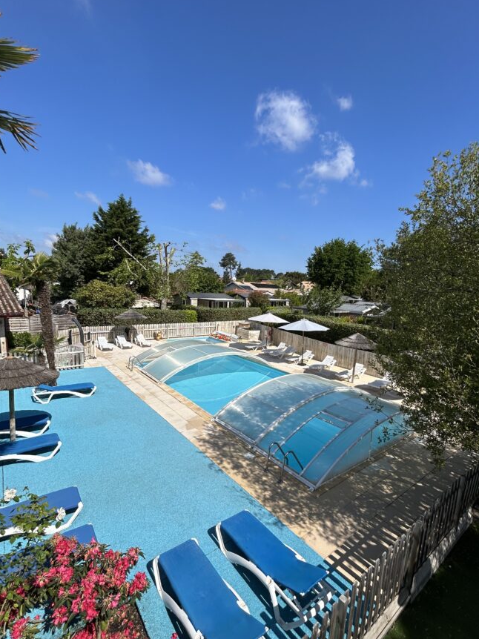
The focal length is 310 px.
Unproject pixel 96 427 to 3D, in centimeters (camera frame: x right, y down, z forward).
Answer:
(-457, 350, 990)

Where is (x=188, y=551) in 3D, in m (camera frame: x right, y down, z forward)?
(-0.79, 3.63, 4.64)

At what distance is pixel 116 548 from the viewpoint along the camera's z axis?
5.19 meters

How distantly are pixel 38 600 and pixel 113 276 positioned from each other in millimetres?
37791

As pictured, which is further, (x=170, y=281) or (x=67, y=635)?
(x=170, y=281)

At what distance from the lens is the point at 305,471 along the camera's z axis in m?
7.26

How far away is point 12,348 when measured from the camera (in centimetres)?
1869

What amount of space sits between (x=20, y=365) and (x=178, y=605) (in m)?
7.10

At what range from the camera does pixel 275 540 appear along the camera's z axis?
16.3 ft

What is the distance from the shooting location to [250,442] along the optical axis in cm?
887

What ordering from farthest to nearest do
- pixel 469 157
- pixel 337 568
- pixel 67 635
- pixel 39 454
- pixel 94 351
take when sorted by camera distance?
pixel 94 351
pixel 39 454
pixel 469 157
pixel 337 568
pixel 67 635

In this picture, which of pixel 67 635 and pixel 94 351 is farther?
pixel 94 351

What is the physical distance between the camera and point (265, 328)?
25.2 meters

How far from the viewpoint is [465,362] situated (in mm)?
4392

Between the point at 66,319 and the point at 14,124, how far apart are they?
63.8ft

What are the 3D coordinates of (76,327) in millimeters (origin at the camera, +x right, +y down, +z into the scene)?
(-11715, 665, 22713)

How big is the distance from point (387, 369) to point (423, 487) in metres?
3.61

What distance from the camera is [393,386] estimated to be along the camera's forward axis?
604cm

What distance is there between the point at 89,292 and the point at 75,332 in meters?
5.89

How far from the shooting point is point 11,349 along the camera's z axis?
58.8 feet

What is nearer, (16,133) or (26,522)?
(26,522)

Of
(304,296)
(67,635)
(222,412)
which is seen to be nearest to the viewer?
(67,635)

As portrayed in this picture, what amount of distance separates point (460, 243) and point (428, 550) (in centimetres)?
540
